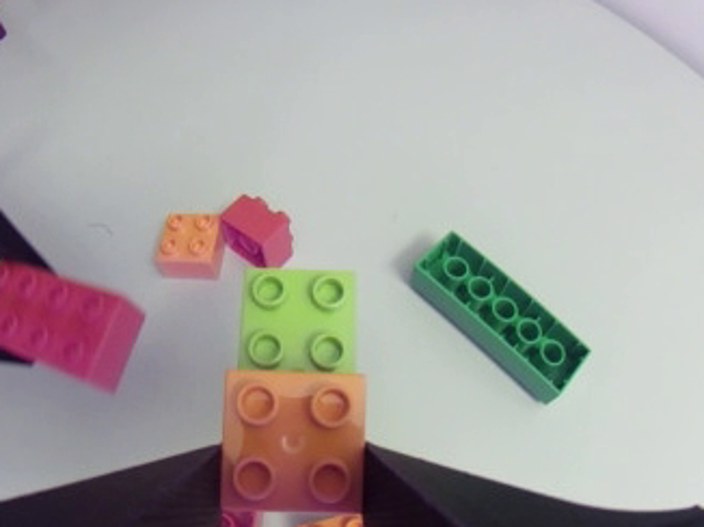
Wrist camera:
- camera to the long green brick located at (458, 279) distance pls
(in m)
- 0.232 m.
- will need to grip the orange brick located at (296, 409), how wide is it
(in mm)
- 32 mm.
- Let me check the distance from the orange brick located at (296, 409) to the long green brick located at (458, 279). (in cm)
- 15.1 cm.
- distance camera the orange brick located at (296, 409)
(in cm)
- 11.0 cm.
